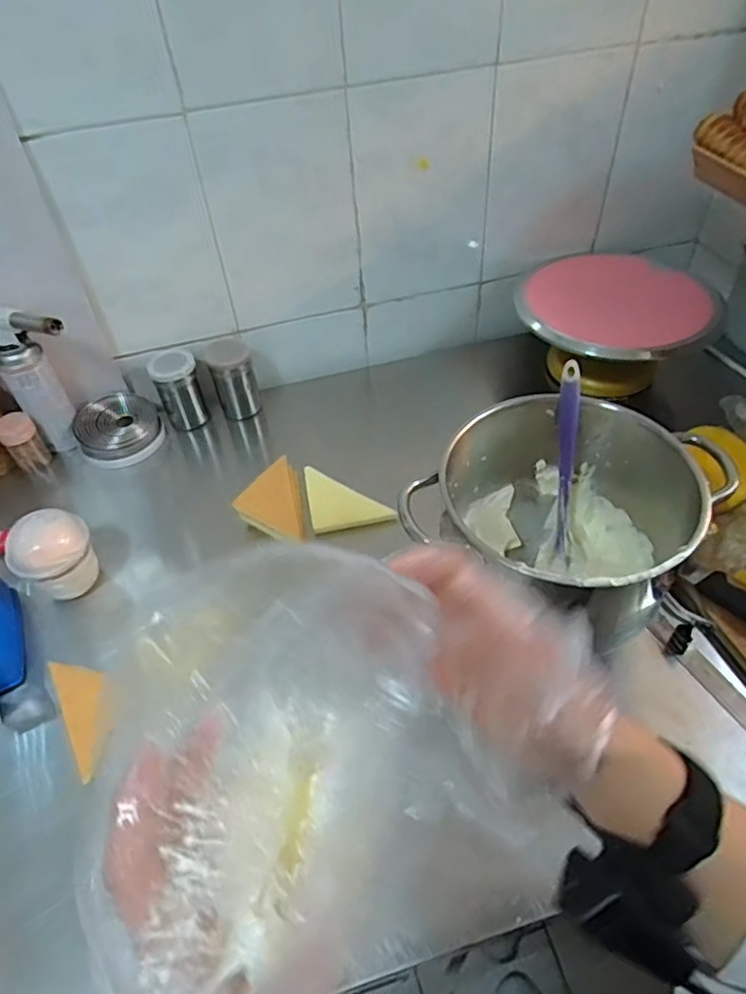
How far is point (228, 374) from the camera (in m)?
0.932
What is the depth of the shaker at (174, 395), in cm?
95.4
